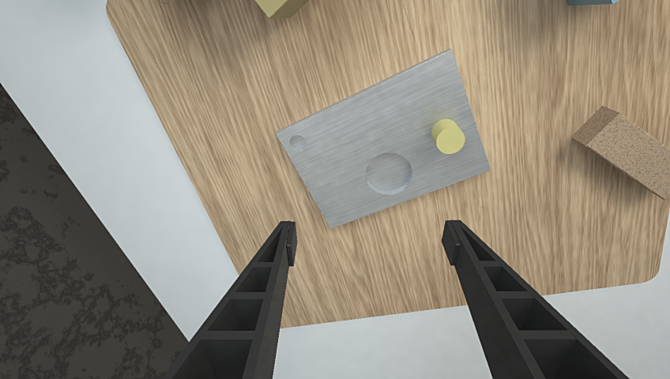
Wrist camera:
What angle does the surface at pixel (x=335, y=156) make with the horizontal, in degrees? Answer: 0
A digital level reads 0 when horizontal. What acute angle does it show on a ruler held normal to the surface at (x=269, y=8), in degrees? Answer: 90
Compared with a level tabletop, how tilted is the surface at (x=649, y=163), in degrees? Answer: 0
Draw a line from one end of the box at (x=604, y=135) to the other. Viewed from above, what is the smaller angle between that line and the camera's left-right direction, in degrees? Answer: 31
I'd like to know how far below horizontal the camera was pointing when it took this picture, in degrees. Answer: 62
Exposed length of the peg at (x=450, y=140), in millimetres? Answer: 20
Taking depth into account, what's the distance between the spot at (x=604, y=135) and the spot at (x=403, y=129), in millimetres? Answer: 129
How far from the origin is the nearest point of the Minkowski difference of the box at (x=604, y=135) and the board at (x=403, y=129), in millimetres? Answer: 58
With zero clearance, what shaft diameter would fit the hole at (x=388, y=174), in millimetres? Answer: 36
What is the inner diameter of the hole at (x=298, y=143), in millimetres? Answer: 13
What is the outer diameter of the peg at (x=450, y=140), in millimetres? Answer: 18
